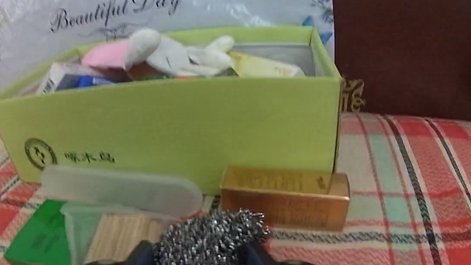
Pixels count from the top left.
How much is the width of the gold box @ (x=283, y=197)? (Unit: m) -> 0.037 m
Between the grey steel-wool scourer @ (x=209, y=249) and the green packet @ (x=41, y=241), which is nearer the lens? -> the grey steel-wool scourer
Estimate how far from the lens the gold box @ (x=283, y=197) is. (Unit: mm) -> 188 mm
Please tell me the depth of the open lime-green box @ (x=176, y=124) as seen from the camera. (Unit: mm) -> 203 mm
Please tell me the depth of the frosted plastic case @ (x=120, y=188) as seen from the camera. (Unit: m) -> 0.232 m
